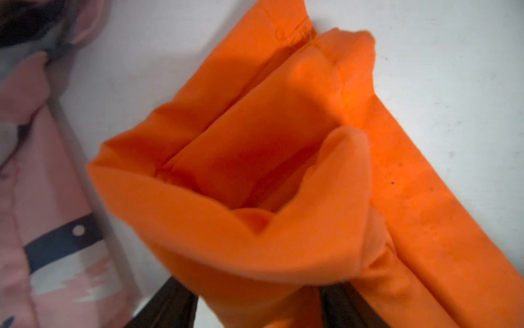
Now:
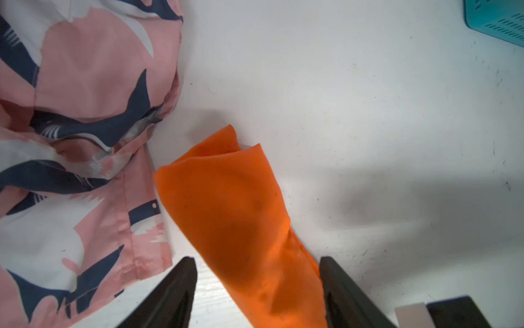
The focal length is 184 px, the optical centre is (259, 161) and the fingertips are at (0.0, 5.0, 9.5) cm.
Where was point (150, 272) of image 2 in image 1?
out of view
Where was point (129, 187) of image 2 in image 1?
[22, 197]
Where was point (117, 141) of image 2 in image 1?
out of view
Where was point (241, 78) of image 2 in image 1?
out of view
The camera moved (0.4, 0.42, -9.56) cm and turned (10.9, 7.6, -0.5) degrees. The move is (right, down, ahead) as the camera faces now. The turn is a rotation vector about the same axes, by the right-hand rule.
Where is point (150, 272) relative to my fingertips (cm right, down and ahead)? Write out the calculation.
In image 1: out of view, so can't triangulate
Depth by eye ≈ 14.2 cm
Right of the camera ≈ -8.5 cm
Down from the camera ≈ 8.0 cm
Offset = (right, down, depth) - fingertips = (-8.5, 8.0, 14.2) - (0.0, 5.0, 9.5) = (-8.5, 3.0, 4.7) cm
Would the fingertips close on that exact spot? no
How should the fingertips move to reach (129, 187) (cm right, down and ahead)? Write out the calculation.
In image 1: (22, 197)
Lens distortion: small
With the camera's turn undone = (22, 197) rotated by (-10.9, -7.6, 0.5) degrees = (-78, 246)
Disparity in x = -78 - 129 = -207 px
Pixels from centre = -78 - 259 = -337 px
Depth = (focal length · move right - pixels from centre · move ahead) / disparity = (184 · 0.4 - (-337) · (-9.56)) / (-207) = (73.6 - 3221.72) / (-207) = -3148.12 / (-207) = 15.2 cm
Right of the camera = (x - centre x) · depth / focal length = (129 - 259) · 15.2 / 184 = -10.7 cm
Down from the camera = (y - centre y) · depth / focal length = (187 - 161) · 15.2 / 184 = 2.1 cm
Offset = (right, down, depth) - fingertips = (-10.7, 2.1, 15.2) - (0.0, 5.0, 9.5) = (-10.7, -2.9, 5.7) cm
Would the fingertips close on that exact spot? no
